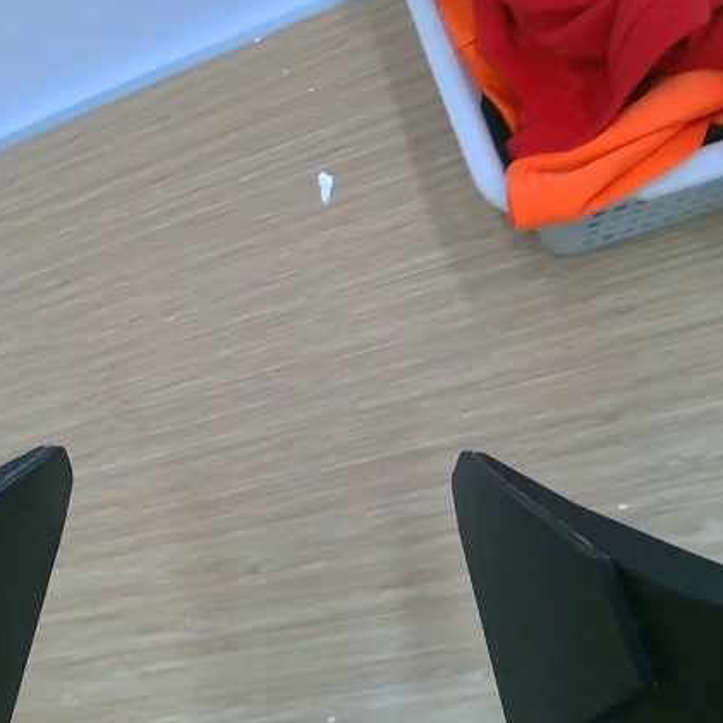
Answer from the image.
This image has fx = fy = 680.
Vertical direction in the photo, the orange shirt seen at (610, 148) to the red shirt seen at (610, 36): up.
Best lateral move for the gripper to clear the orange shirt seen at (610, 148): left.
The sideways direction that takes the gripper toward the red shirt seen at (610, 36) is right.
